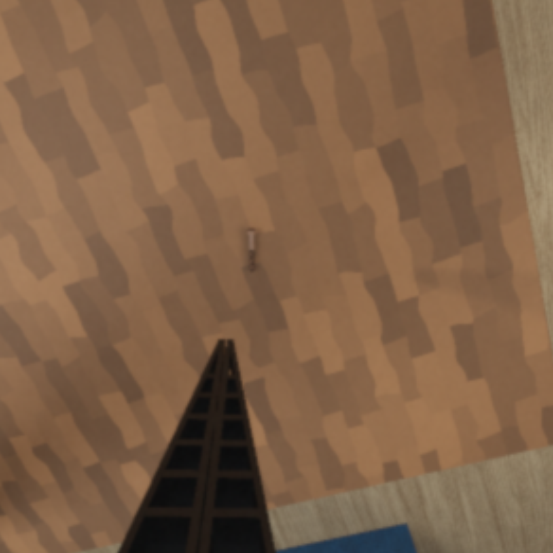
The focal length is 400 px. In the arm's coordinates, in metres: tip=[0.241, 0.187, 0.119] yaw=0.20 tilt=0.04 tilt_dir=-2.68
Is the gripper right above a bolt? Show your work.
Bolt: pixel (250, 247)
Spot straight below the gripper: (243, 249)
Error right in the image ~ 0.006 m
Error up in the image ~ 0.004 m
Image right, in the arm's axes = (cos(yaw), sin(yaw)) = (cos(0.20), sin(0.20)) = (0.980, 0.199)
Image up, in the arm's axes = (-sin(yaw), cos(yaw)) = (-0.199, 0.980)
Move = error right * image right + error up * image up = 0.006 * (0.980, 0.199) + 0.004 * (-0.199, 0.980) = (0.005, 0.005) m
Goal = tip + move = (0.241, 0.187) + (0.005, 0.005) = (0.246, 0.192) m
Distance to move = sqrt(0.005**2 + 0.005**2) = 0.007 m
Lined up (within 0.02 m)? 0.007 < 0.02, so yes
